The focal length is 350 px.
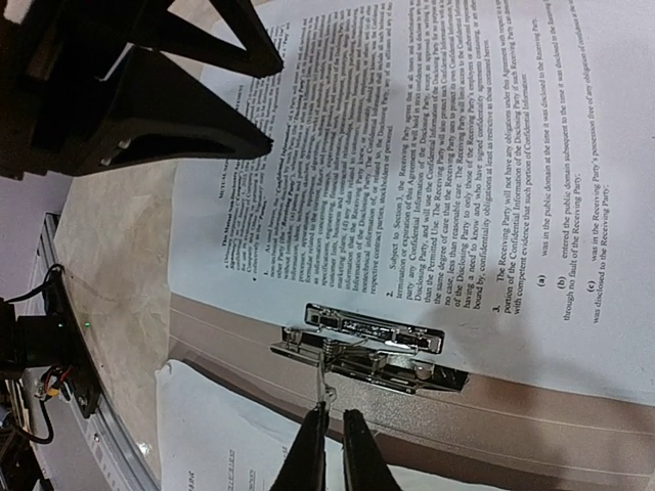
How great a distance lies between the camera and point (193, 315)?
0.734ft

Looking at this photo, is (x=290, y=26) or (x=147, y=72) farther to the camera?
(x=290, y=26)

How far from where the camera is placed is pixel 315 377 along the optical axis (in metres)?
0.173

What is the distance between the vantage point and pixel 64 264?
0.367m

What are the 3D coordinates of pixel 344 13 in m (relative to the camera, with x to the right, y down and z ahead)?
(0.009, -0.142, 0.183)

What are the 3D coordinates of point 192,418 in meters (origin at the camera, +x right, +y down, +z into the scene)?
(-0.096, 0.123, 0.212)

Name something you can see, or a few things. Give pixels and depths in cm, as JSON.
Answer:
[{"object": "thin clip lever", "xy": [322, 384], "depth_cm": 16.8}]

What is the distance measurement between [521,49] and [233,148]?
0.141 meters

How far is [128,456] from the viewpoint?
26.8 centimetres

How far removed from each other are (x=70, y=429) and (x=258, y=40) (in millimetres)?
538

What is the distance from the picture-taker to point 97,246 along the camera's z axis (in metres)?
0.314

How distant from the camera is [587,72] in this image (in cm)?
11.6

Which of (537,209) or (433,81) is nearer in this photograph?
(537,209)

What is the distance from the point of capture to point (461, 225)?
0.468 feet

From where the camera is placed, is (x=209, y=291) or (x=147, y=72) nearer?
(x=147, y=72)

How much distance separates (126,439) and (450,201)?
354mm

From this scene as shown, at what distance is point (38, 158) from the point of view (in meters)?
0.072

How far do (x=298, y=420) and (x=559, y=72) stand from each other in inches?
8.70
